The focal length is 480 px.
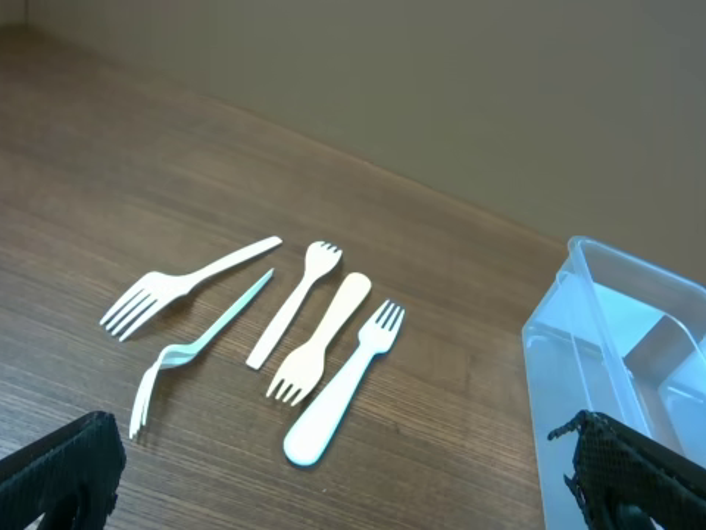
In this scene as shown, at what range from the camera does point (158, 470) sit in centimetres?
23.7

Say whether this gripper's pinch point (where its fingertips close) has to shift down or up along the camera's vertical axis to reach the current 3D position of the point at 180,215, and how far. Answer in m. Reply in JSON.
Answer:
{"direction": "up", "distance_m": 0.076}

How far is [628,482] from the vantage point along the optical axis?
0.078 meters

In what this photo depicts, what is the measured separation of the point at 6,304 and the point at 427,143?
0.471 m

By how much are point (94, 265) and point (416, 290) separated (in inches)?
10.22

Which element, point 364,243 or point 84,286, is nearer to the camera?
point 84,286

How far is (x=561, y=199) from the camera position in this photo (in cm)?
59.7

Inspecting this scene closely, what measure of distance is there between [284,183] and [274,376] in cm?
25.6

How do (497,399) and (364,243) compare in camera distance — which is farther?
(364,243)

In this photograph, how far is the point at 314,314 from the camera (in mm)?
364

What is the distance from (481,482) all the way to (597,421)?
23.4 cm

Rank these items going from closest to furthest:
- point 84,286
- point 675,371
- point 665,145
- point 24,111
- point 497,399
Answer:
point 84,286, point 497,399, point 675,371, point 24,111, point 665,145

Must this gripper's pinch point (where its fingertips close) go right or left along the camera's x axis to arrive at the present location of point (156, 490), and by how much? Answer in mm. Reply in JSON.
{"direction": "left", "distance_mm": 94}

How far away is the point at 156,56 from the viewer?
618mm

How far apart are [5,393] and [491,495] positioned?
10.92 inches

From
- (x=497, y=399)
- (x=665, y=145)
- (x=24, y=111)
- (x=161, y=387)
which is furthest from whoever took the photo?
(x=665, y=145)

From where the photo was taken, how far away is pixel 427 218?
0.552m

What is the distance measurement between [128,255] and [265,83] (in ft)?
1.132

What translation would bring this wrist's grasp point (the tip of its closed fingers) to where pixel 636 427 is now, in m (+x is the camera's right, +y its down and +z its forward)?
(0.136, 0.043, 0.130)

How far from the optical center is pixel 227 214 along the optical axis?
429 mm

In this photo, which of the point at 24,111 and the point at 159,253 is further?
the point at 24,111

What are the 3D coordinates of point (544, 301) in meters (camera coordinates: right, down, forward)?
(0.163, 0.031, 0.406)

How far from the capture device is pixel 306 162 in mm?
562

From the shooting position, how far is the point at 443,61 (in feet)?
1.781

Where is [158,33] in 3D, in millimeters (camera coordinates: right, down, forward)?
(-248, -294, 602)

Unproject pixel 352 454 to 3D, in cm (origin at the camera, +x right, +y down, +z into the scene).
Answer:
(0.0, 11.1, 28.0)

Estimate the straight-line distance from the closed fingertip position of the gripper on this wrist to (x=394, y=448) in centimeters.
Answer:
21.6
